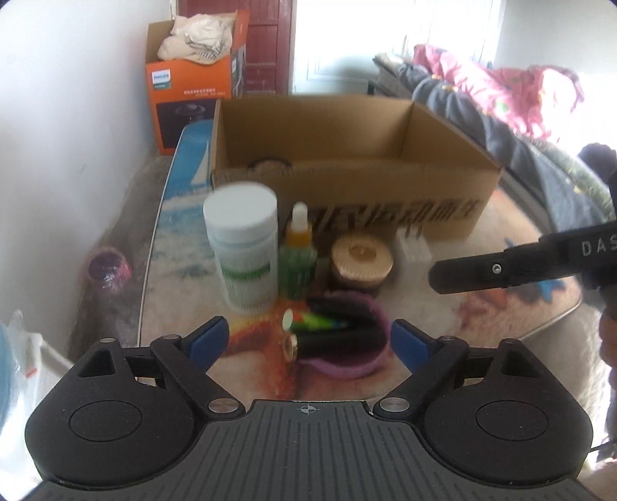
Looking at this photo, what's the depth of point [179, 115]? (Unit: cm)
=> ~116.4 cm
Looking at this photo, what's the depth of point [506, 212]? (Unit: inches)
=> ~15.8 in
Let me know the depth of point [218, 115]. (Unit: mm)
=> ~290 mm
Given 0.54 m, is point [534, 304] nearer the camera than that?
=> yes
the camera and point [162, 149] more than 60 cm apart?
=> yes
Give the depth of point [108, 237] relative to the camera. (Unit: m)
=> ~0.915 m
